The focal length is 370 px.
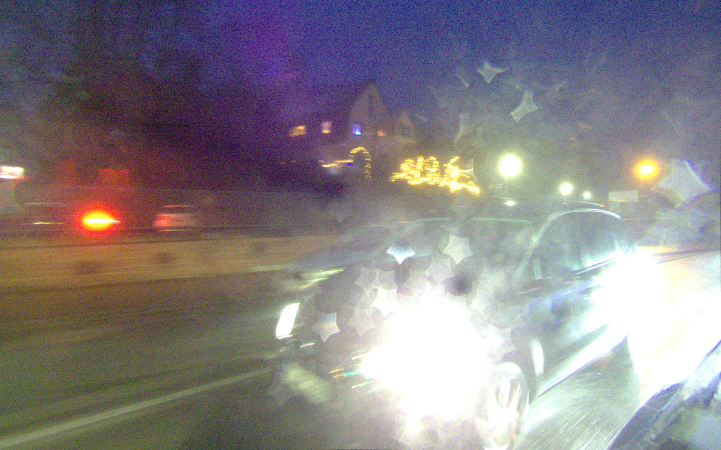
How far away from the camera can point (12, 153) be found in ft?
128

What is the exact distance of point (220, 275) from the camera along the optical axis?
9299 millimetres

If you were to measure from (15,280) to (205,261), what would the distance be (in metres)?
3.49

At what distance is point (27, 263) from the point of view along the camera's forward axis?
23.5 feet

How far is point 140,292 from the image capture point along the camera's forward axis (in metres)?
8.26

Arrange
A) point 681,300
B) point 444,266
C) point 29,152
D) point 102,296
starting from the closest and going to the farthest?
1. point 444,266
2. point 681,300
3. point 102,296
4. point 29,152

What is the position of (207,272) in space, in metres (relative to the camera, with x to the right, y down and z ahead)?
(-3.67, 1.24, 9.26)

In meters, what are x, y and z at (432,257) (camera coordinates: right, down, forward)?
(0.93, 0.43, 4.54)

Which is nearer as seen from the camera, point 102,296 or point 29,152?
point 102,296

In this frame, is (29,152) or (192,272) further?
(29,152)

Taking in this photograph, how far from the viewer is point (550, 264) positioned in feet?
11.9

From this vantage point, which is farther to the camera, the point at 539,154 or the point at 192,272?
the point at 539,154

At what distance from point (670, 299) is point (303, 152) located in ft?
70.9

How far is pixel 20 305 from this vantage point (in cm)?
601

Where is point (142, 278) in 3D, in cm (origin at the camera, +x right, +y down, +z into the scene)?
(-480, 126, 839)

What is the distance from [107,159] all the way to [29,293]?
1742 cm

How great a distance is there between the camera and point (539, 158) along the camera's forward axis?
7093cm

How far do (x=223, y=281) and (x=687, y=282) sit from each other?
1155 cm

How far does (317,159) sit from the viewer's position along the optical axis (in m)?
26.6

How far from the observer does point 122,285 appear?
797 centimetres

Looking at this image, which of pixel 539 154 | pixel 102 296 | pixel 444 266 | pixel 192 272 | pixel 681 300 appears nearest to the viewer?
pixel 444 266

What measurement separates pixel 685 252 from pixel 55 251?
2453 cm

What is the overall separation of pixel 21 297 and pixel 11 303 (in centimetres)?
81
